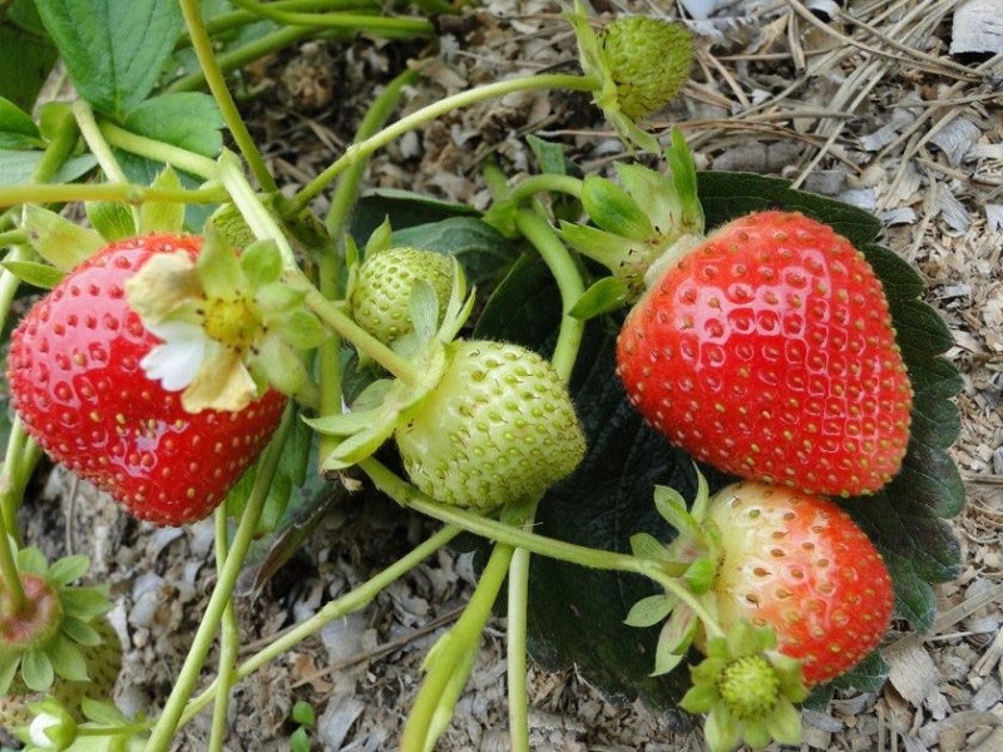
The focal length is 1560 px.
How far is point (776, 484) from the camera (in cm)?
18.8
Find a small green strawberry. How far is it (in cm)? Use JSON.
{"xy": [490, 428], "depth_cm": 17.4}
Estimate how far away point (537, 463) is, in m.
0.177
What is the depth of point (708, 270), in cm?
18.5
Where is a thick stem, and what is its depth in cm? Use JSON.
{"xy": [428, 117], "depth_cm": 19.9}
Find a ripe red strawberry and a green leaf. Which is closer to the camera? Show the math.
Ripe red strawberry: pixel (772, 357), depth ≈ 18.1 cm
Green leaf: pixel (650, 459), depth ≈ 21.4 cm
Comparison: 18.1 < 21.4
Answer: ripe red strawberry
